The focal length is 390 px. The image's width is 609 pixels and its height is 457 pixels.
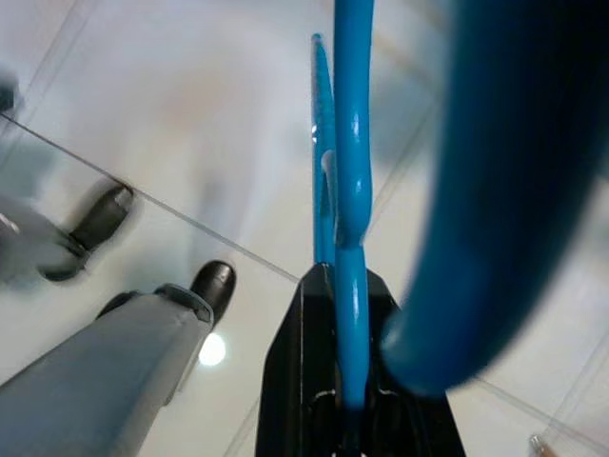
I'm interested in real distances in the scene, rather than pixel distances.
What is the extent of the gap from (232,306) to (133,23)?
495mm

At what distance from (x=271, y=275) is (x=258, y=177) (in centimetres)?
17.3

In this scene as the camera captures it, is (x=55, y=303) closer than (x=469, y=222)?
No

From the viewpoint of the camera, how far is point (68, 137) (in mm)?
624

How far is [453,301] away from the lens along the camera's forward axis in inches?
3.86

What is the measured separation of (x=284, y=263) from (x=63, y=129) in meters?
0.42

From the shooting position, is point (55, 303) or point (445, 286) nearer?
point (445, 286)

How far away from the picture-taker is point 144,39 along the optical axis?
0.64 m

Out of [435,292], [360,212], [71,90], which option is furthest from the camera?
[71,90]

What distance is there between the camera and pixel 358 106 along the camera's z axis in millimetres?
65

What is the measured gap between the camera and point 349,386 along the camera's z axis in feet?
0.22

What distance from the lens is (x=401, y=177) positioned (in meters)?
0.68

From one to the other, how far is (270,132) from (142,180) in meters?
0.23

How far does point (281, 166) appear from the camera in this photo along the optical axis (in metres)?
0.69

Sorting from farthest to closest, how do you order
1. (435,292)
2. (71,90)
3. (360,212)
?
(71,90), (435,292), (360,212)

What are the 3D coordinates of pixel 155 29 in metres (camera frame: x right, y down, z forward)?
(-0.246, -0.323, 0.641)

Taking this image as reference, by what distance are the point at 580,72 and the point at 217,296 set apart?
1.825ft

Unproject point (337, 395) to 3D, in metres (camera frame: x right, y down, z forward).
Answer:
(0.006, 0.028, 0.064)

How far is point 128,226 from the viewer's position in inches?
25.37

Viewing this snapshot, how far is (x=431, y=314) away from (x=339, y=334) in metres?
0.03

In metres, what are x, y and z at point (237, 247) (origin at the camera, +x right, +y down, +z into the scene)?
(-0.112, 0.039, 0.653)

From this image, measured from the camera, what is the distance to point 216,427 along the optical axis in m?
0.67

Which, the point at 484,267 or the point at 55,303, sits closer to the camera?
the point at 484,267
